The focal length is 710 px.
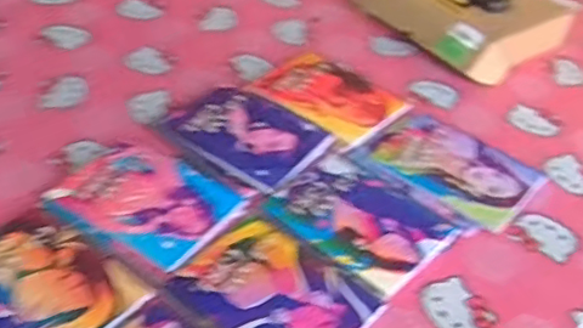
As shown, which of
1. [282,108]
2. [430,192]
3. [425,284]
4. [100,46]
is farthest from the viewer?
[100,46]

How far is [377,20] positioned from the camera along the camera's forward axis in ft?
4.095

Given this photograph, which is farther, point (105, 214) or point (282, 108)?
point (282, 108)

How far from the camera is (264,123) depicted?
1010 mm

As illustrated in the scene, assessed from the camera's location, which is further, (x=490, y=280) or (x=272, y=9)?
(x=272, y=9)

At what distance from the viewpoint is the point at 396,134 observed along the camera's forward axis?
1023mm

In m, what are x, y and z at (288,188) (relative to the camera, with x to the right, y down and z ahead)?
(-0.004, 0.032, 0.916)

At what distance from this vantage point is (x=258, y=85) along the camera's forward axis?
43.42 inches

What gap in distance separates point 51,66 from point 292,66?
381mm

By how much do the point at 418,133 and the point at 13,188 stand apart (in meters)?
0.554

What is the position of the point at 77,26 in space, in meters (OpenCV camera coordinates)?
(-0.363, -0.233, 1.204)

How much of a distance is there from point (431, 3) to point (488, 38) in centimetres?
11.7

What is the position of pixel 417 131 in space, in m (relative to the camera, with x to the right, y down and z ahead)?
(0.183, -0.047, 1.032)

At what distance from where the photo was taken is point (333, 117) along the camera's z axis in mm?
1046

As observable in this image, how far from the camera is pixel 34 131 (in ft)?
3.227

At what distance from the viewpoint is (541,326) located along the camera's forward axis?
2.606 feet

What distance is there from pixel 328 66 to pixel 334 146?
22.4 cm

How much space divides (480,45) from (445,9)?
118 mm

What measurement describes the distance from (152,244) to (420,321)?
31.8 cm

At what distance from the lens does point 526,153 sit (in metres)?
1.096

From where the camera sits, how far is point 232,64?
3.849 ft

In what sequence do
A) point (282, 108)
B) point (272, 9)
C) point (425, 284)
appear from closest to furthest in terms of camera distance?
point (425, 284), point (282, 108), point (272, 9)

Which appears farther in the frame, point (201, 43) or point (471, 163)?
point (201, 43)
